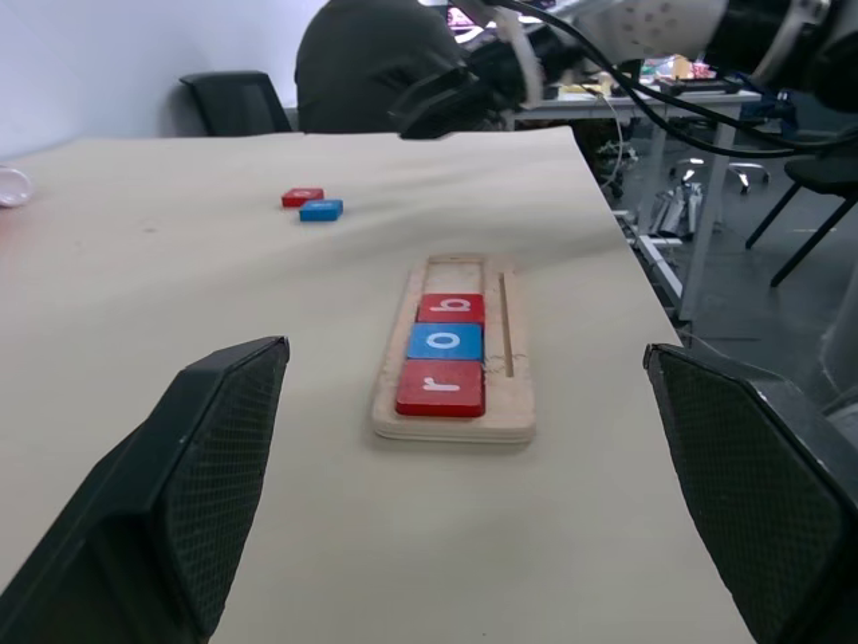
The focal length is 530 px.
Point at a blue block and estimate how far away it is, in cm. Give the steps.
Location: (433, 341)
Endpoints: (410, 342), (481, 342)
Span in pixels = 481 - 410 = 71 px
Physical span ≈ 3.0 cm
Depth = focal length * physical span / span in pixels = 530 * 3.0 / 71 = 22.4 cm
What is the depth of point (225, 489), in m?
0.07
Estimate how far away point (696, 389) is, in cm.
8.4
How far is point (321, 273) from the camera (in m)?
0.33
